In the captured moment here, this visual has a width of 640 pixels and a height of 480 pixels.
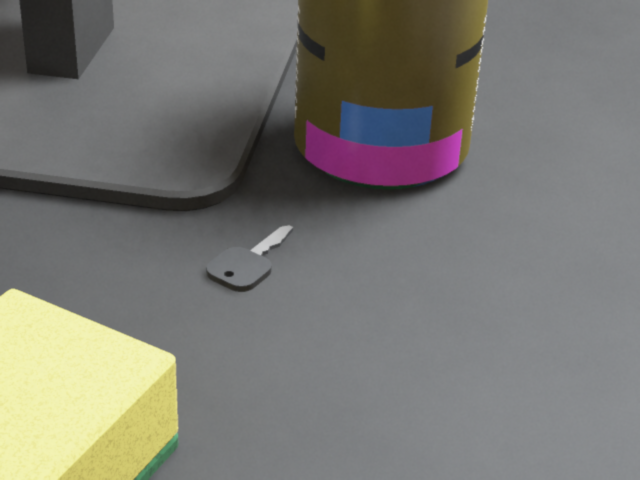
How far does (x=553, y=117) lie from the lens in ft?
1.961

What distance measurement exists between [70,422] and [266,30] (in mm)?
318

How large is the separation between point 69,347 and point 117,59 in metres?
0.247

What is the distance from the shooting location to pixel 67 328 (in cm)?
39.9

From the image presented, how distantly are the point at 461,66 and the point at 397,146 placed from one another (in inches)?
1.64

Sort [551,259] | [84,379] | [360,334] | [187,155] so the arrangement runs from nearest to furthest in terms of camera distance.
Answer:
[84,379], [360,334], [551,259], [187,155]

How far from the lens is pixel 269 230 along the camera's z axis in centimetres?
51.5

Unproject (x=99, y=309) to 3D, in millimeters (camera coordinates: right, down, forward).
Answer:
(-82, 26, 470)

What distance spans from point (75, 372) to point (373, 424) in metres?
0.104

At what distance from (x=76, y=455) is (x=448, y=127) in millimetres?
236

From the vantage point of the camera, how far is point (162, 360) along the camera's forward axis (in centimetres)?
38.8

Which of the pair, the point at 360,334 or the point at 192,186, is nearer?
the point at 360,334

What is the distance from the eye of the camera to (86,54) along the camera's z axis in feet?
1.956

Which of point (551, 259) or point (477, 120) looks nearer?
point (551, 259)

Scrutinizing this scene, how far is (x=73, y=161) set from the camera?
1.747 ft

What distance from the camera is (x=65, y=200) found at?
527 mm

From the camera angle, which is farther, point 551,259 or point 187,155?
point 187,155

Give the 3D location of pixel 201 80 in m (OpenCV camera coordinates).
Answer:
(-0.056, -0.075, 0.593)

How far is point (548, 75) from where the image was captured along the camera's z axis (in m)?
0.631

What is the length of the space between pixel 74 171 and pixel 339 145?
111mm

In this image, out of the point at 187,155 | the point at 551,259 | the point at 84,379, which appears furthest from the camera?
the point at 187,155

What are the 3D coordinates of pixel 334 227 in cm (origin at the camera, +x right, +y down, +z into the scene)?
(0.6, -0.5, 51.8)

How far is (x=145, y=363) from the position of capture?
387mm
